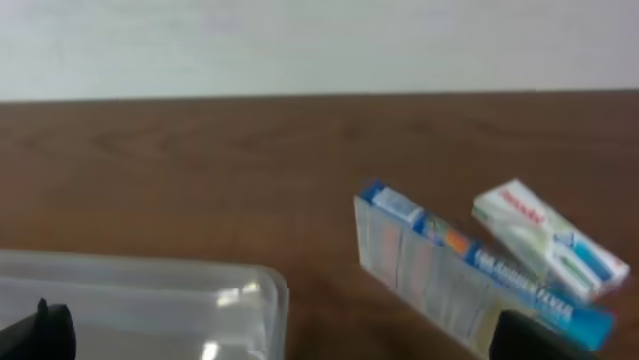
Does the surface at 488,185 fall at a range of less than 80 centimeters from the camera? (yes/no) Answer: Yes
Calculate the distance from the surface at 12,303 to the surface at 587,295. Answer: About 47.5 centimeters
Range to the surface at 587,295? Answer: About 34.3 centimeters
